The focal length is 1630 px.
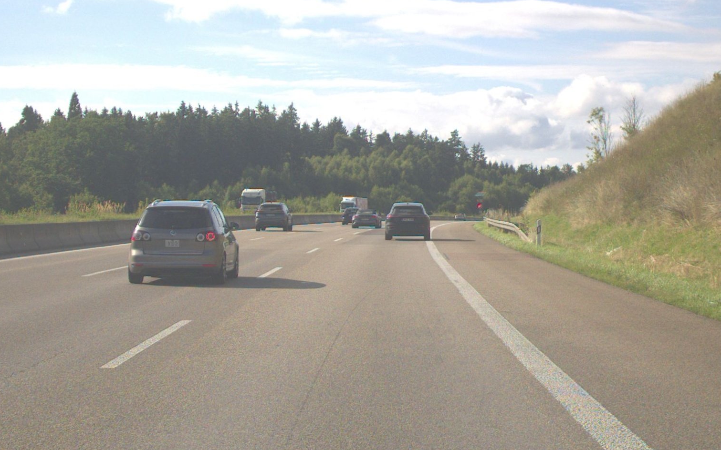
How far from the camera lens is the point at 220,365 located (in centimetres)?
1504

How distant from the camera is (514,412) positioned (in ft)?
39.2

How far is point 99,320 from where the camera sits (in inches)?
816

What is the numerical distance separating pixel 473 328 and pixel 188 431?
9160 millimetres

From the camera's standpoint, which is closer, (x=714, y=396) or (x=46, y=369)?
(x=714, y=396)

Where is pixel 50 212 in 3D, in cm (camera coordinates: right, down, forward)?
(-1019, -40, 5400)

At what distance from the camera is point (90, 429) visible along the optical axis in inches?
427

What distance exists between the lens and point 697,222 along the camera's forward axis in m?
44.7

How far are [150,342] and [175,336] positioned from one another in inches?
33.5

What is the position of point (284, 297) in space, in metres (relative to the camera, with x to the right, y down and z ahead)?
(-1.19, 1.14, 25.80)

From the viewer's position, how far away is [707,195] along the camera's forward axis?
4414 cm

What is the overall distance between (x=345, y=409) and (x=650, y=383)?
3263 mm

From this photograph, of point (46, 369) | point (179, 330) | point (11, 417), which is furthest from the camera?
point (179, 330)

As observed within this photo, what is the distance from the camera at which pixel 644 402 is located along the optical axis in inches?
496

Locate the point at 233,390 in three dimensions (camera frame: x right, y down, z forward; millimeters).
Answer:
(-1019, 1318, 13082)

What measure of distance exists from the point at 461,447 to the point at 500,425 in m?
0.88

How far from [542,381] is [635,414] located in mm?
2131

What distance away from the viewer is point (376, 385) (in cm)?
1357

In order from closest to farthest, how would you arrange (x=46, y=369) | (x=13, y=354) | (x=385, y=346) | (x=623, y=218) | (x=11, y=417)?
(x=11, y=417)
(x=46, y=369)
(x=13, y=354)
(x=385, y=346)
(x=623, y=218)

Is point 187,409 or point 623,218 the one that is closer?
point 187,409

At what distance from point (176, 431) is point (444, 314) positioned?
11.3 m

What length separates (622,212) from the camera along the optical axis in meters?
64.4

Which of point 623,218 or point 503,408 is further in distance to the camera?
point 623,218
